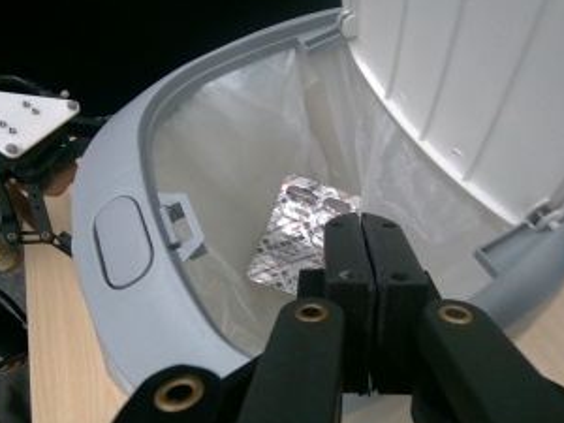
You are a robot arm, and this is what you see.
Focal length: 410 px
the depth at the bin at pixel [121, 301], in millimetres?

Around 149 millimetres

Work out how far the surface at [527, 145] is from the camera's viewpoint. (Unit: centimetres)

Around 13.9 centimetres

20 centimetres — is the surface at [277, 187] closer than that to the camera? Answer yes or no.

No

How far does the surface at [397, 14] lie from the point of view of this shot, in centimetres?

Around 18.1 centimetres

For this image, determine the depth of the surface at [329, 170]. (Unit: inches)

Around 11.2 inches

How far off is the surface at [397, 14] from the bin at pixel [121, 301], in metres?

Around 0.166 metres

